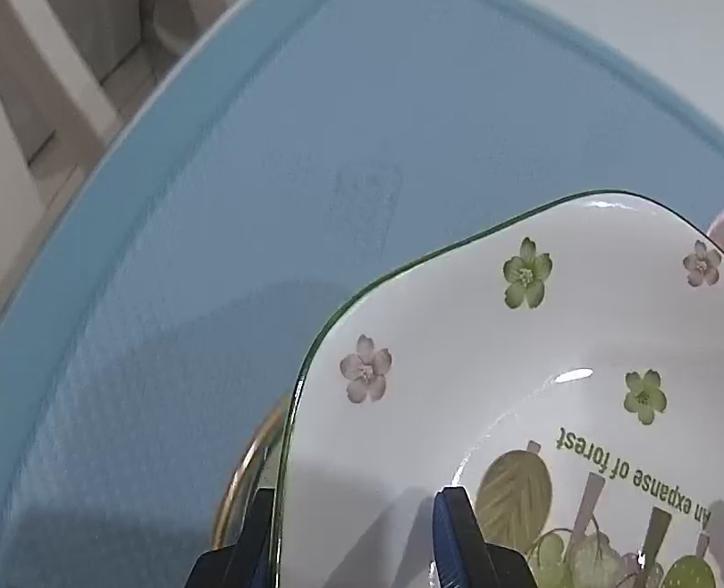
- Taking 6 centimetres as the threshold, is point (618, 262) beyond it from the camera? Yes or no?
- Yes.
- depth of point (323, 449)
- Around 10.4 centimetres.
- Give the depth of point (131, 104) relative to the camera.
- Around 103.0 centimetres.
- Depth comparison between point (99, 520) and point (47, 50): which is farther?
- Point (47, 50).
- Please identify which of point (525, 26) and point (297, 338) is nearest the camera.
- Point (297, 338).
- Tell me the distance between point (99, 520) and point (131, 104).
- Around 107.5 centimetres.
